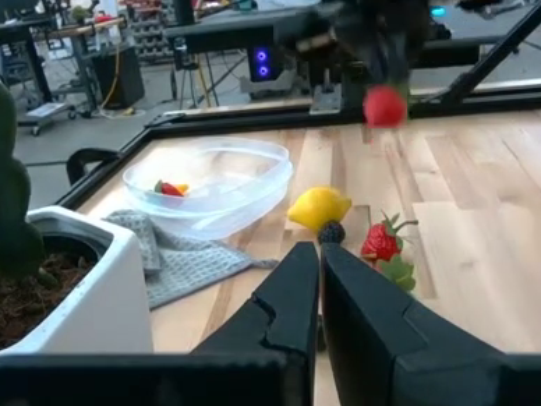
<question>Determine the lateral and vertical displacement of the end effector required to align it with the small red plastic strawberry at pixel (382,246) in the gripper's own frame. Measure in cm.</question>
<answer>The in-plane displacement from the gripper axis to the small red plastic strawberry at pixel (382,246) amounts to 7.2cm right and 11.3cm down.</answer>
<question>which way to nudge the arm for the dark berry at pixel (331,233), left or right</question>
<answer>To line up with the dark berry at pixel (331,233), the gripper must shift right.</answer>
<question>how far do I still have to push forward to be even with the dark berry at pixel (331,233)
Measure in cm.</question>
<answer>Along the tool axis, the dark berry at pixel (331,233) sits beyond the tool tip by 27.7cm.</answer>
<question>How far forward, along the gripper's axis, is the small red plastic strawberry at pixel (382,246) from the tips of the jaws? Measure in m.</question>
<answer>The fingertips would come level with the small red plastic strawberry at pixel (382,246) after a forward move of 0.222m.</answer>
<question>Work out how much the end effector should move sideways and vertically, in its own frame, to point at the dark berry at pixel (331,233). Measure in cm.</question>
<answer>The sideways and vertical offset from the gripper's axis to the dark berry at pixel (331,233) is 3.8cm right and 12.9cm down.</answer>
